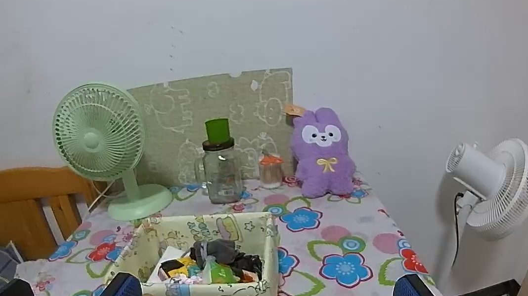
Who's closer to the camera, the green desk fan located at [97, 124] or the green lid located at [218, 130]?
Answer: green desk fan
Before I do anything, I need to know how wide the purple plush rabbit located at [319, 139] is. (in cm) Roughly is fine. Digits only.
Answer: 12
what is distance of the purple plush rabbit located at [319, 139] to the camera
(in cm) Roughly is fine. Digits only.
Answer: 68
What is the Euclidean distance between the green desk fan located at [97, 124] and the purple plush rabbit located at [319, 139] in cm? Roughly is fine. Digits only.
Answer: 48
